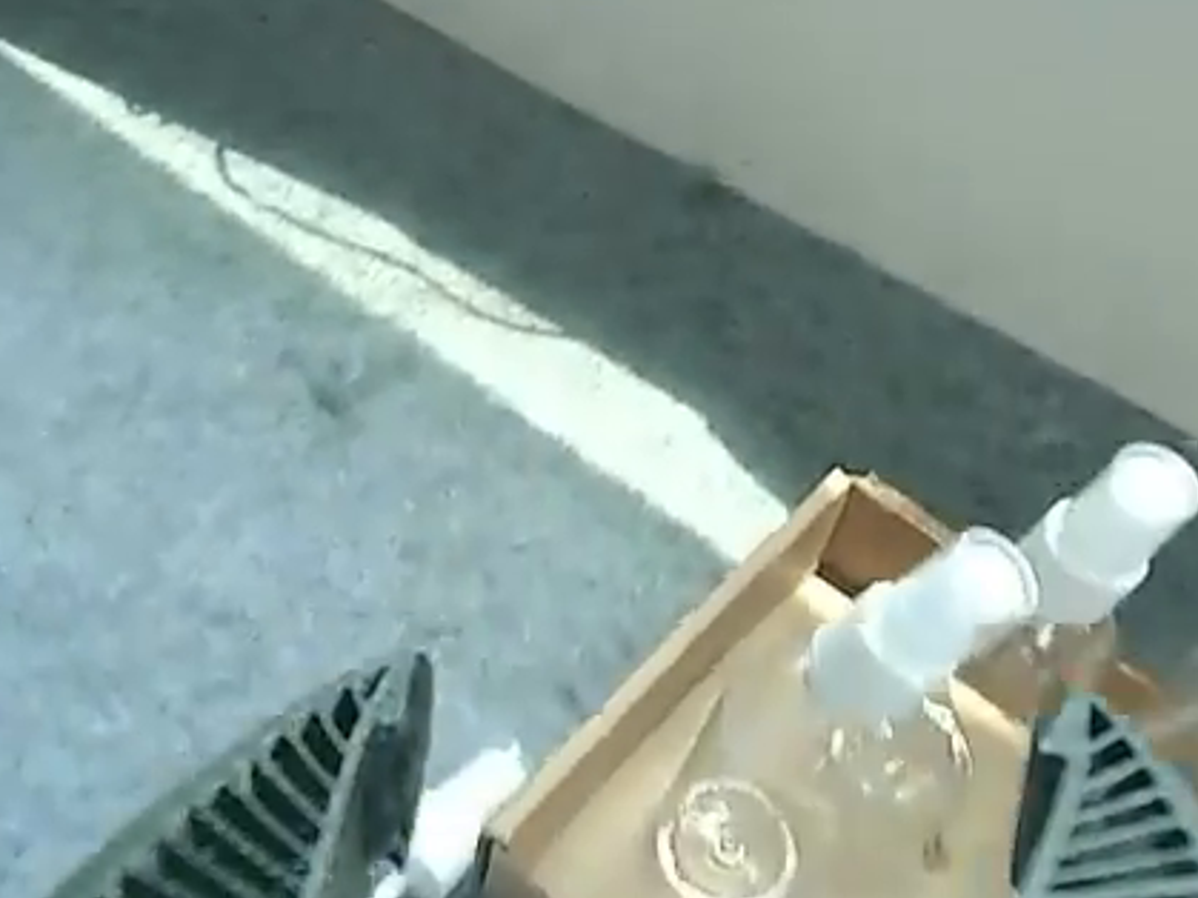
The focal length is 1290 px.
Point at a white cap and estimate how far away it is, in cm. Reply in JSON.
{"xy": [1093, 547], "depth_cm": 25.1}
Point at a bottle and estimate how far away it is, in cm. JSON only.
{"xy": [833, 753], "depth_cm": 26.8}
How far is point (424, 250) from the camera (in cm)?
45.8
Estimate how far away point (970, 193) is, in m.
0.436
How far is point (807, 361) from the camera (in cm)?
44.3
